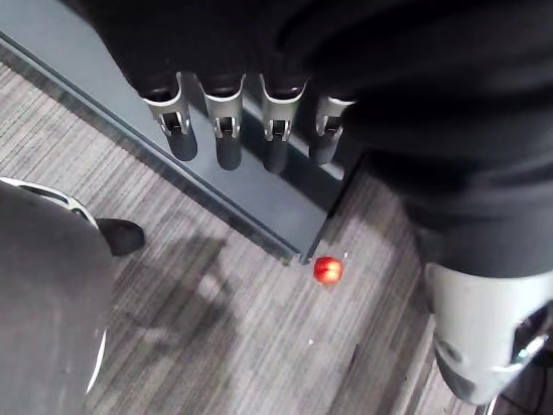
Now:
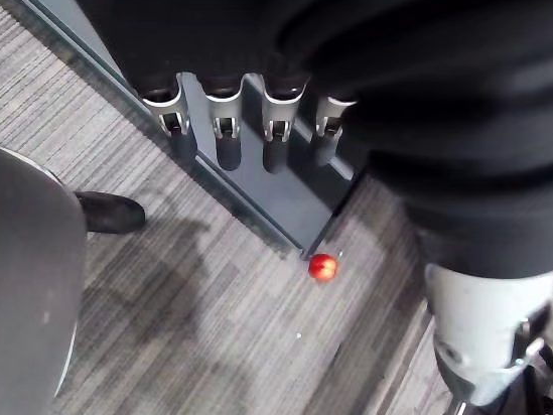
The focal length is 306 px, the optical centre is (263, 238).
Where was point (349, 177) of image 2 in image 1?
[339, 177]
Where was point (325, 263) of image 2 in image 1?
[330, 265]
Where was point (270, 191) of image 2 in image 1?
[260, 199]
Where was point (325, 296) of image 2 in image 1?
[334, 299]
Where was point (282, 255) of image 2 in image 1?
[285, 261]
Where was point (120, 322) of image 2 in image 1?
[128, 343]
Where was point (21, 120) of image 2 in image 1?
[19, 157]
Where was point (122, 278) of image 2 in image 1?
[126, 299]
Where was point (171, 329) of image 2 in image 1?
[179, 346]
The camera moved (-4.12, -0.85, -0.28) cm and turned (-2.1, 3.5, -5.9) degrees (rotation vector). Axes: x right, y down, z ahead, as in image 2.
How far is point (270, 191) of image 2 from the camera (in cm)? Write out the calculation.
Match in image 1: (260, 199)
Lens distortion: small
With the camera's turn undone = (260, 199) rotated by (2.1, -3.5, 5.9) degrees = (246, 186)
Shift in x = 246 - 270 = -24 px
Pixels from centre = 246 - 263 = -17 px
Depth = (focal length * move right - pixels from centre * move ahead) / shift = (306 * (-4.12) - (-17) * (-0.28)) / (-24) = (-1260.72 - 4.76) / (-24) = -1265.48 / (-24) = 52.7 cm
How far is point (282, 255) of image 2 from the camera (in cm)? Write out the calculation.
Match in image 1: (285, 261)
Lens distortion: small
With the camera's turn undone = (285, 261) rotated by (2.1, -3.5, 5.9) degrees = (264, 251)
Shift in x = 264 - 282 = -18 px
Pixels from centre = 264 - 263 = 1 px
Depth = (focal length * move right - pixels from centre * move ahead) / shift = (306 * (-4.12) - 1 * (-0.28)) / (-18) = (-1260.72 - (-0.28)) / (-18) = -1260.44 / (-18) = 70.0 cm
